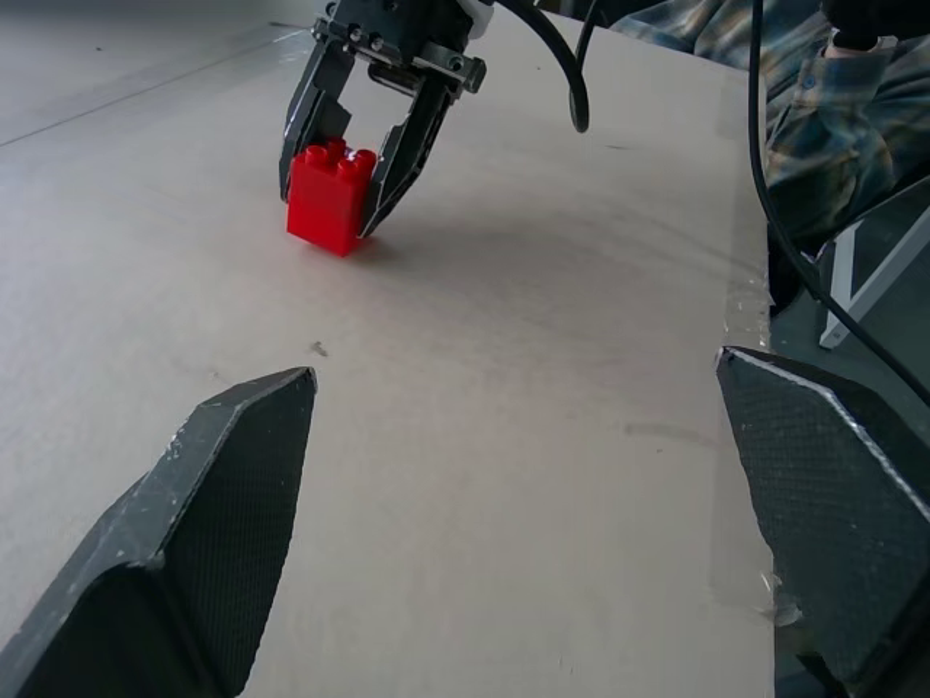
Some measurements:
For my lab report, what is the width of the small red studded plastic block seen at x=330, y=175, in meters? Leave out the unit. 0.03
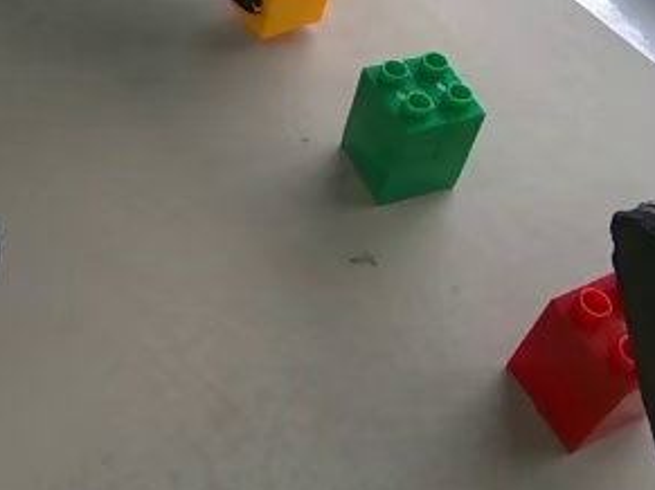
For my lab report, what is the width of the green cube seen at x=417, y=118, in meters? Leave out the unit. 0.05
